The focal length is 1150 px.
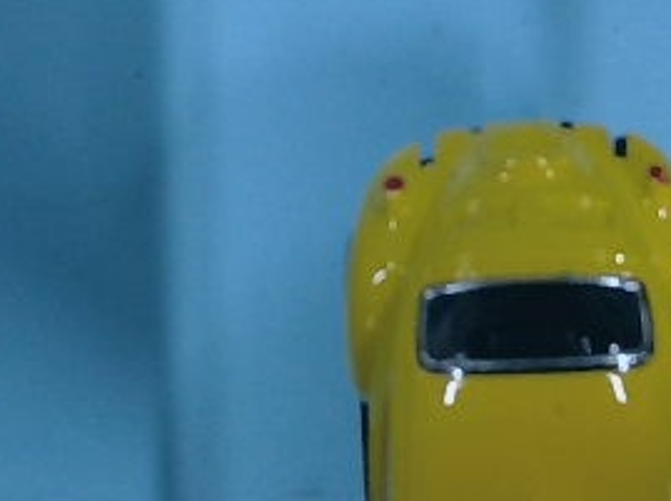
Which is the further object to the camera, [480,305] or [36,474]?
[36,474]

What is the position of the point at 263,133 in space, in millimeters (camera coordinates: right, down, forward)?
(-11, -19, 186)

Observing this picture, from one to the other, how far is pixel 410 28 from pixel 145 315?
2.55 inches

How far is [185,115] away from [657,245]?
8.1cm

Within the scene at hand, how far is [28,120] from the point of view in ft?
0.62

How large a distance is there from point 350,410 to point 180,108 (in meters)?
0.06

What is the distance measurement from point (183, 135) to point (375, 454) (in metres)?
0.07

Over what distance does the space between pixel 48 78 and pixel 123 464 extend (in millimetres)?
67

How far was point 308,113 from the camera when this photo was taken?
0.605 feet

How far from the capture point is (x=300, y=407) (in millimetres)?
199

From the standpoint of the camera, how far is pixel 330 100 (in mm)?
183

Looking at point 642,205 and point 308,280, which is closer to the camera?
point 642,205

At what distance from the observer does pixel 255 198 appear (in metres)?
0.19

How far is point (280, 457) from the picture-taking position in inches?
7.96

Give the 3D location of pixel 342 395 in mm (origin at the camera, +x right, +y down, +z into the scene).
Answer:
(1, 24, 198)

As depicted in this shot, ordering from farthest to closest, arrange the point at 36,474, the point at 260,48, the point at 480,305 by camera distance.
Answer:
the point at 36,474
the point at 260,48
the point at 480,305

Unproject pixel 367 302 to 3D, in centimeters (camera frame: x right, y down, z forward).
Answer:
(0.4, 0.7, 14.7)

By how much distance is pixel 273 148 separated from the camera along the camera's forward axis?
18.6 centimetres

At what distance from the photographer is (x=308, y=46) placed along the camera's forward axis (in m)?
0.18

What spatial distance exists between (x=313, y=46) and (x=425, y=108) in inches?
0.80

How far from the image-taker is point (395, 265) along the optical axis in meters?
0.14

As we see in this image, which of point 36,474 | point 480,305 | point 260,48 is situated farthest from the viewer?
point 36,474
